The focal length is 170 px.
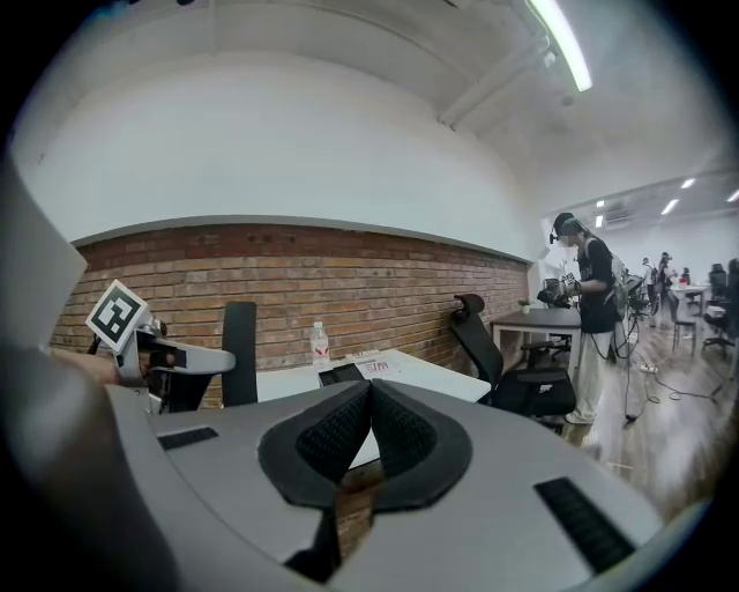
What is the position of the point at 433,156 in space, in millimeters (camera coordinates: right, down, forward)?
(487, -1075, 1118)

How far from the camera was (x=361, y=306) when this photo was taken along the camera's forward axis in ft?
3.099

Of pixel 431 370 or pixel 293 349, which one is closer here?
pixel 431 370

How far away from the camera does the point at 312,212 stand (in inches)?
28.17

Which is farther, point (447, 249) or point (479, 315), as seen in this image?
point (479, 315)

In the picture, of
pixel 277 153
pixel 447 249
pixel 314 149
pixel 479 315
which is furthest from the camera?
pixel 479 315

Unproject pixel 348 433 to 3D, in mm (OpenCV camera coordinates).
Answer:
(-12, 74, 79)

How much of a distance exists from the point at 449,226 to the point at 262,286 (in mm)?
1191

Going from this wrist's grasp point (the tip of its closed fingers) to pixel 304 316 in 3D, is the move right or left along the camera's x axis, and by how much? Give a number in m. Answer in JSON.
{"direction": "left", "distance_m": 0.316}

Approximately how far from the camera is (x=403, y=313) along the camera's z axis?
1062mm

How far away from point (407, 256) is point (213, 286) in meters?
1.076

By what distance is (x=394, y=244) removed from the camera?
1062mm

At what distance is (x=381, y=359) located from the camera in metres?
0.749

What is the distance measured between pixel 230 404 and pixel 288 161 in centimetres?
94.8

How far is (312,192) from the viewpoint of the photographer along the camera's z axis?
2.352ft

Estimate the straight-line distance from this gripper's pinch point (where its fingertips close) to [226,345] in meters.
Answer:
0.205

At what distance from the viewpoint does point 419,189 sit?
3.303 feet

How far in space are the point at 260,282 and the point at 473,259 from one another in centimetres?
164.0

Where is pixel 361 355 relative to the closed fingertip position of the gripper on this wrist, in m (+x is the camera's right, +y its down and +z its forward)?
(-0.037, 0.244, 0.716)

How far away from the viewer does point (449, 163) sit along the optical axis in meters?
1.203

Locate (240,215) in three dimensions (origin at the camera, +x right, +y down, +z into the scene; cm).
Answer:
(-54.0, -32.6, 59.1)

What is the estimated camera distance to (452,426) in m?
0.055

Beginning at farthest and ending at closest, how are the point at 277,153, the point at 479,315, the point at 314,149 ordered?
the point at 479,315 > the point at 314,149 > the point at 277,153

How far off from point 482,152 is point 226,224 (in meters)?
2.640

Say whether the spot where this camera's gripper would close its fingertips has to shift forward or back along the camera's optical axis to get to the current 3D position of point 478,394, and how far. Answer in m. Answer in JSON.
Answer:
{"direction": "forward", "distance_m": 0.332}

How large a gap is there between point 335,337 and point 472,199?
5.085ft
